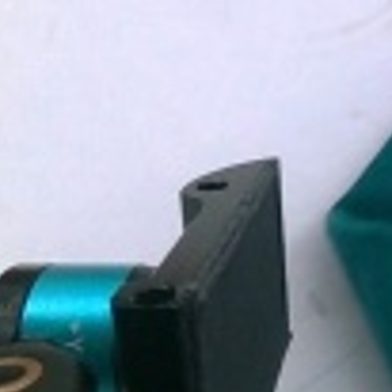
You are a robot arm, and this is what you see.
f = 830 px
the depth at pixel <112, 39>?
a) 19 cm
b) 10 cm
a

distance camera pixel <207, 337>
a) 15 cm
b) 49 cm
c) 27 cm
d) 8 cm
d

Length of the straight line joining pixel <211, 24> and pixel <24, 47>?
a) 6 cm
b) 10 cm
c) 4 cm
c

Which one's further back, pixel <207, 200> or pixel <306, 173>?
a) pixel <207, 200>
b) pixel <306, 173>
b

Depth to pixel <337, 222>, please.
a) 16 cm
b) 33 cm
a

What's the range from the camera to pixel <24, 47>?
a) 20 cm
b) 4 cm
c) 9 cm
a

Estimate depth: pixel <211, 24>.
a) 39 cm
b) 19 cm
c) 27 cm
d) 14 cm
b

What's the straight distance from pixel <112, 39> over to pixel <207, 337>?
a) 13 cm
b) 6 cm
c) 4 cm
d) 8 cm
a

